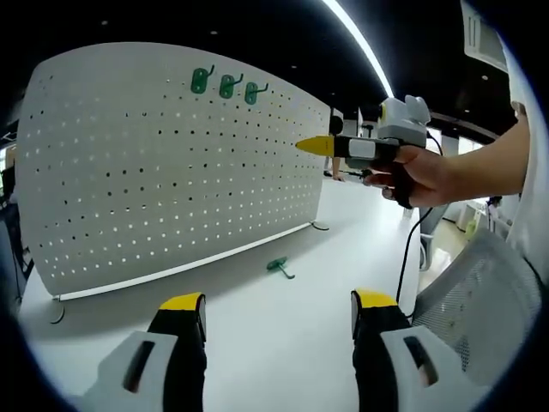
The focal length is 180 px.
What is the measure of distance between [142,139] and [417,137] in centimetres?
36.5

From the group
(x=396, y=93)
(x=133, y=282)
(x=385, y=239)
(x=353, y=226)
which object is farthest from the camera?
(x=396, y=93)

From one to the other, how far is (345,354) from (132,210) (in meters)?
0.340

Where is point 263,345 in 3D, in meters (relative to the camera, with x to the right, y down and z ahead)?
(-0.016, 0.163, 0.173)

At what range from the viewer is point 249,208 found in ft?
1.191

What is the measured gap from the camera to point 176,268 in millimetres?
275

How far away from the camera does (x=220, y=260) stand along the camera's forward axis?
0.336 m

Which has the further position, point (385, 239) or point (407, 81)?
point (407, 81)

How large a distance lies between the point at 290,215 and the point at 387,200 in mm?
994

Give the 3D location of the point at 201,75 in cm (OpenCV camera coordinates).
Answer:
(-11.6, -20.4, 20.4)

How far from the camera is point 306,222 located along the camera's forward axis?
54.9 centimetres

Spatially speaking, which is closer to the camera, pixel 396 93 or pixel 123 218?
pixel 123 218

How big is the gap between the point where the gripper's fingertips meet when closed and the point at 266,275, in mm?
198

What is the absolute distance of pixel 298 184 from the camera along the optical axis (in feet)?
1.510

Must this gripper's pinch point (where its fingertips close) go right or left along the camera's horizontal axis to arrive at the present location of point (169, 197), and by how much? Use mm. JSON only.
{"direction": "left", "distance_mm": 158}

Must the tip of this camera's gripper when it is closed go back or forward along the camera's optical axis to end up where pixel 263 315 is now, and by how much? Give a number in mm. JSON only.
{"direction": "forward", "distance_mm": 97}

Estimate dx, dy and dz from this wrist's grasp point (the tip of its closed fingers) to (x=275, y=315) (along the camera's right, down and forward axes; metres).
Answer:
(0.001, 0.097, 0.099)

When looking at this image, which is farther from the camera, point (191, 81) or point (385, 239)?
point (385, 239)

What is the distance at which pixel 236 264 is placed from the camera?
0.331 meters

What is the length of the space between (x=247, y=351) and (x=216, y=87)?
0.371m

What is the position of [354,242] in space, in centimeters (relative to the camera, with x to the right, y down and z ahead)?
(21.7, 9.2, 46.9)

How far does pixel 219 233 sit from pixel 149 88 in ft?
0.902

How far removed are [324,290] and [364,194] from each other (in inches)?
44.56

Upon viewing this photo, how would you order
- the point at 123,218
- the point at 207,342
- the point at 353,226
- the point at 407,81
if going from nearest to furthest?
the point at 207,342
the point at 123,218
the point at 353,226
the point at 407,81

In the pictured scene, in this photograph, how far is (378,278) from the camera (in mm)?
311

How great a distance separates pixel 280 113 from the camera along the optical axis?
0.344m

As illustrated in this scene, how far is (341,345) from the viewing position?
17.3cm
